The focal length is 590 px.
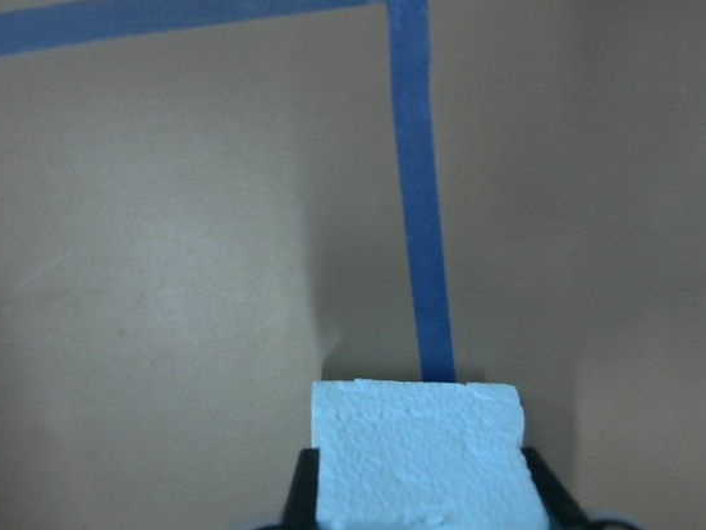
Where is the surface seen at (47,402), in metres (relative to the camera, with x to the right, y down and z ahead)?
(-0.092, 0.042, 0.183)

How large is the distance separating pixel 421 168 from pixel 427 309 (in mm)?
41

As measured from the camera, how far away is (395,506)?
0.431 ft

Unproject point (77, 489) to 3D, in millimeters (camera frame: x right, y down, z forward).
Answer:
(-87, 71, 191)

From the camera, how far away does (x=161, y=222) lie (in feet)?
0.546

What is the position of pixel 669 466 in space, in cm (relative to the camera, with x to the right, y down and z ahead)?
(10.1, 6.4, 18.6)

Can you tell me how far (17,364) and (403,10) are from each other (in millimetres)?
149

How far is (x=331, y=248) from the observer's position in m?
0.168

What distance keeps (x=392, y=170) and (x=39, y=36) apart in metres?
0.096

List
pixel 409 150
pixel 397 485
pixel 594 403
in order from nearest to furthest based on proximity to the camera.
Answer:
pixel 397 485 < pixel 409 150 < pixel 594 403

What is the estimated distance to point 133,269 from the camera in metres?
0.170

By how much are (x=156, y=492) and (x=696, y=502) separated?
0.572 feet

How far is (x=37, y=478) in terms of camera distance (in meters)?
0.190

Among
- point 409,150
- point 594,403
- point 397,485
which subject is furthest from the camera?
point 594,403

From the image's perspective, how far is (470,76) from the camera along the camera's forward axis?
0.505ft

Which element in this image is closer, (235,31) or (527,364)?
(235,31)

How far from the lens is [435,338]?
174mm

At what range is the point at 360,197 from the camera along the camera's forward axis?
16.3 centimetres

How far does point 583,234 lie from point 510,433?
0.193 feet

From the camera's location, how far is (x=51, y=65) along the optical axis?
0.155m

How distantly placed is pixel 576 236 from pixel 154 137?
0.388 ft

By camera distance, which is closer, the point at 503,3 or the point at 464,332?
the point at 503,3

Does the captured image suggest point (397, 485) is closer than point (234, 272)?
Yes
